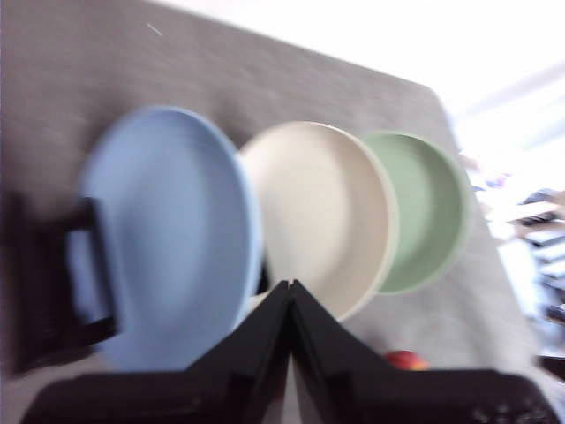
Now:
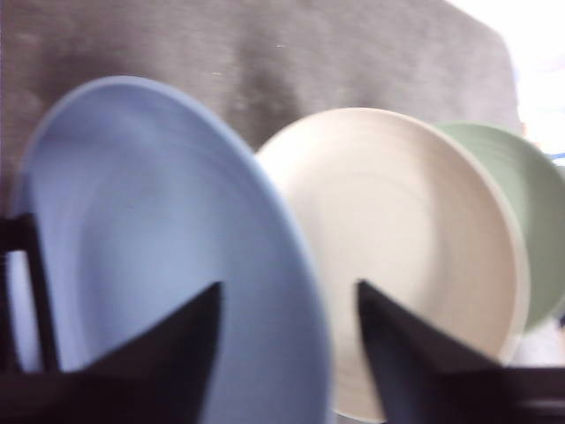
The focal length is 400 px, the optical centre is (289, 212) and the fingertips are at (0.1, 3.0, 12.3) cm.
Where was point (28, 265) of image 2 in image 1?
[92, 238]
